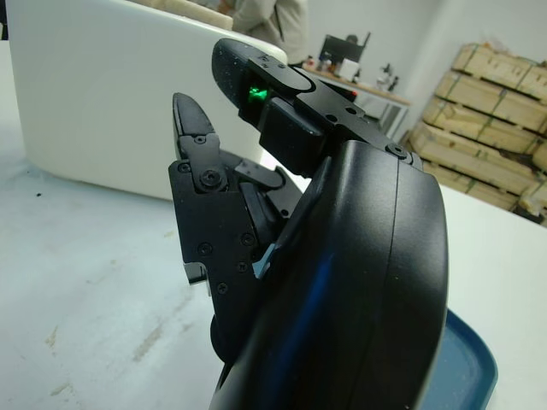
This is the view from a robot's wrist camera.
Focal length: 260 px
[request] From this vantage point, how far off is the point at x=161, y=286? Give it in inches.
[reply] 7.4 inches
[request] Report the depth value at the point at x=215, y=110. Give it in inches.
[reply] 8.4 inches
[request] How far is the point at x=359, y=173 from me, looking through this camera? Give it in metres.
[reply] 0.063 metres
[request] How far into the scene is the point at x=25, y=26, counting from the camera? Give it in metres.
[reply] 0.180 metres
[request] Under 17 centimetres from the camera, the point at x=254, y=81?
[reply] Yep
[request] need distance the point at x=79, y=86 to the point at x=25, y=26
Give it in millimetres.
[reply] 51 millimetres
